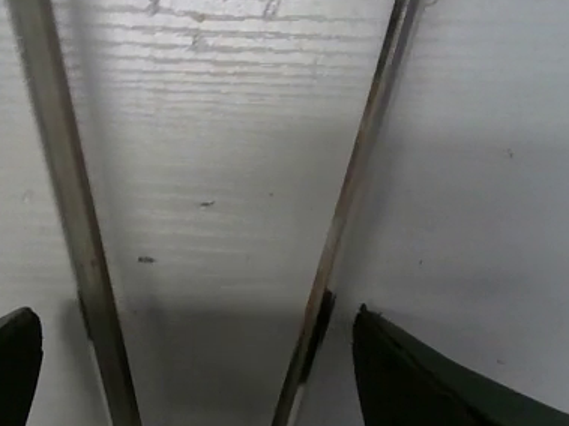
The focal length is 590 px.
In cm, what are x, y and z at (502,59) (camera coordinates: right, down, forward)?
(5.0, -3.5, 14.4)

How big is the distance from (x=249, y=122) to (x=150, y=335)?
0.062 meters

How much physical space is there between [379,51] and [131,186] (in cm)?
6.8

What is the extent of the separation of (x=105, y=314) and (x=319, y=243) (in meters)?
0.060

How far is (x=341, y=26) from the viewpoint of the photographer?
0.142 metres

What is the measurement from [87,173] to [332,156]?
0.062m

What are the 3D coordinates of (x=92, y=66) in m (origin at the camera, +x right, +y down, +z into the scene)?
(-0.047, -0.036, 0.143)

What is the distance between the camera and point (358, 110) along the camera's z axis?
145mm

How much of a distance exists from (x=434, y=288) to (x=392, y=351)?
0.036m

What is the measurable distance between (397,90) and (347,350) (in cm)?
6.6

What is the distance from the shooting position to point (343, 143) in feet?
0.480

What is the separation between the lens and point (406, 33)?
143mm

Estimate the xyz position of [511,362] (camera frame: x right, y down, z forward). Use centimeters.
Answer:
(5.8, 3.9, 15.5)

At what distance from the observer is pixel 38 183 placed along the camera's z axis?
148mm

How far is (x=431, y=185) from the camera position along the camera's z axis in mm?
148

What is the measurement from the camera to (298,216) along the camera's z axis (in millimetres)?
149

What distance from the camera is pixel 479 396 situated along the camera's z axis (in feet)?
0.306

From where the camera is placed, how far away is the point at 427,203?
5.86 inches
